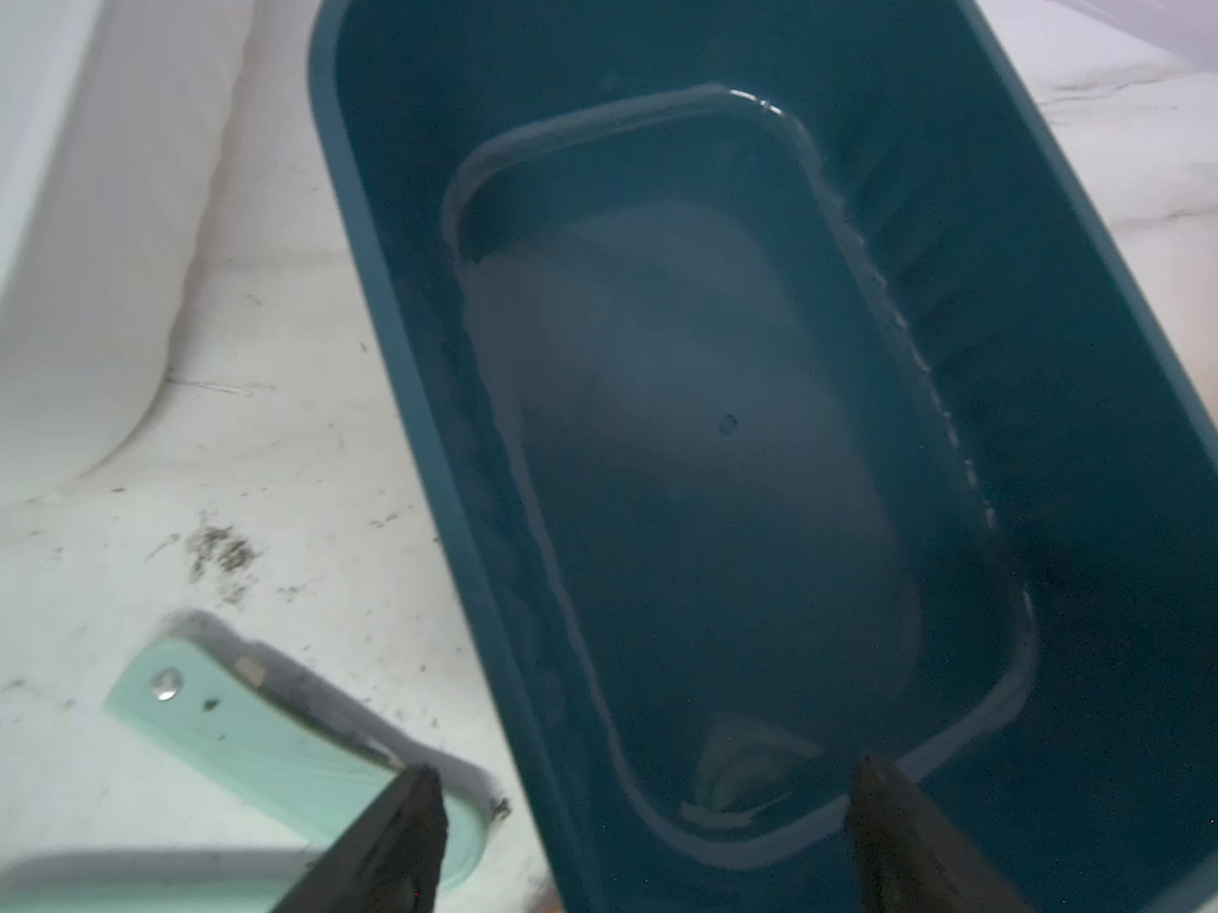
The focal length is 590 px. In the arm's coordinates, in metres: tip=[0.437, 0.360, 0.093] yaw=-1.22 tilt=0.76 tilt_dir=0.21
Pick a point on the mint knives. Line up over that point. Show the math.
Mint knives: pixel (223, 736)
Going straight down, the gripper lands at: (610, 739)
Gap right in the image: about -0.095 m
Gap up in the image: about 0.003 m
Image right, in the arm's axes = (cos(yaw), sin(yaw)) = (cos(-1.22), sin(-1.22)) = (0.344, -0.939)
Image up, in the arm's axes = (-sin(yaw), cos(yaw)) = (0.939, 0.344)
Move = gap right * image right + gap up * image up = -0.095 * (0.344, -0.939) + 0.003 * (0.939, 0.344) = (-0.030, 0.090) m
New position = tip + move = (0.437, 0.360) + (-0.030, 0.090) = (0.407, 0.450) m
Length of the move = sqrt((-0.030)^2 + 0.090^2) = 0.095 m
Lined up before the move (within 0.02 m)? 0.095 >= 0.02, so no
